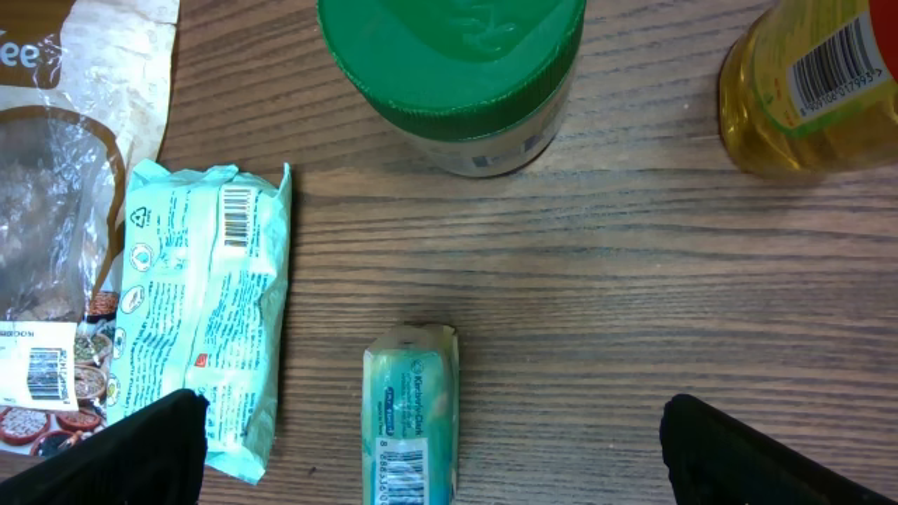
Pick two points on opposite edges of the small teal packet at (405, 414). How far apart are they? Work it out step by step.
Actual span ≈ 3.2 cm
Edge pixels: (362, 414), (458, 414)
Apparent span = 458 - 362 = 96 px
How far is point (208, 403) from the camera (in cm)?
17.5
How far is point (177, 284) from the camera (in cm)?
18.8
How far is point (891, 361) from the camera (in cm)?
16.1
